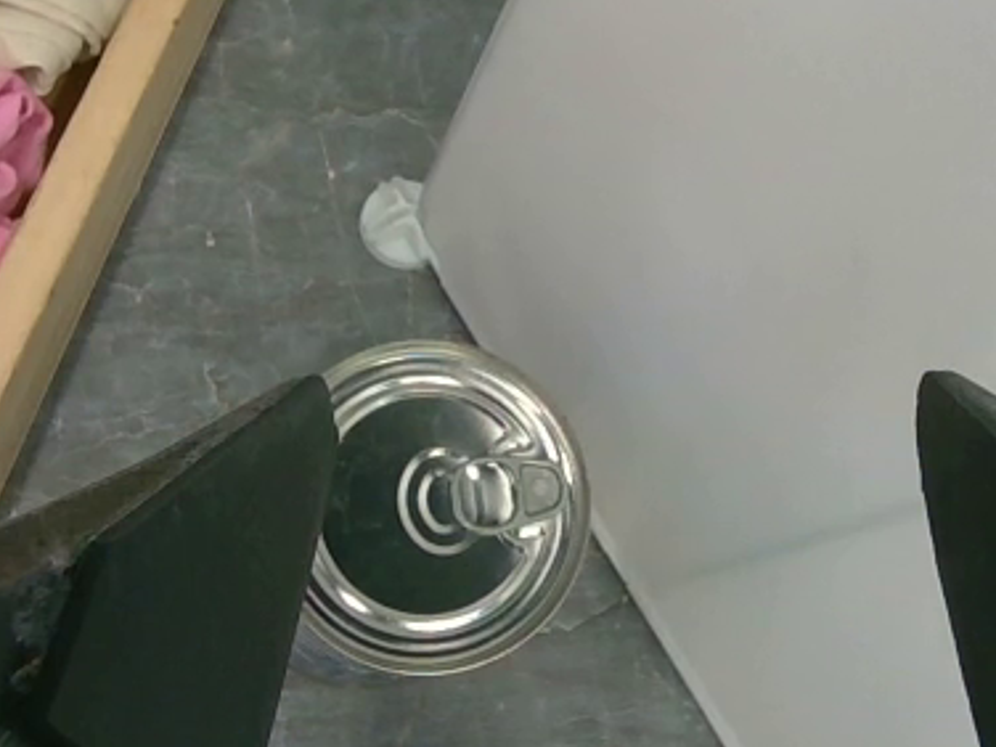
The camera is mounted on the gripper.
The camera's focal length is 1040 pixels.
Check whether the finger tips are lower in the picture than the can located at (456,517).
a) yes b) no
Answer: b
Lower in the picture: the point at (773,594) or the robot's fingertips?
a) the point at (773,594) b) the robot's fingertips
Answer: a
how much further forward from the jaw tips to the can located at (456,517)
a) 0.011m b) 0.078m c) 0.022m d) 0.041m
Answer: d
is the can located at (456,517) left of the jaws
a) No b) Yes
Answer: b
